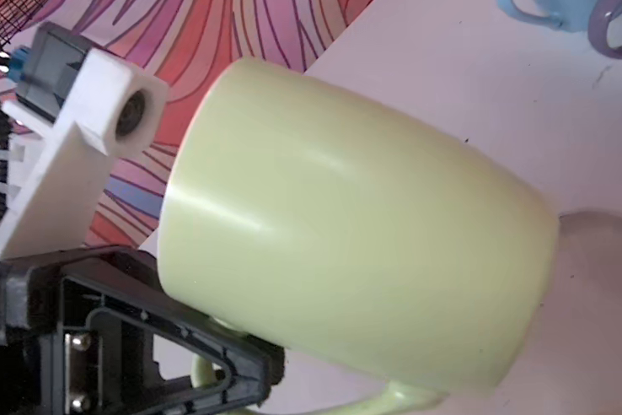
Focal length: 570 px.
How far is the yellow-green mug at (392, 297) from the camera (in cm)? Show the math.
True span ~ 10.6 cm
Endpoints: (162, 210), (520, 346)
Apparent span = sqrt((520 - 162)**2 + (346 - 210)**2) = 383 px
Distance = focal length * true span / apparent span = 570 * 10.6 / 383 = 15.8 cm
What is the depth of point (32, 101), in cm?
20.8
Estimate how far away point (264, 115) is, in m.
0.162
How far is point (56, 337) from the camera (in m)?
0.199
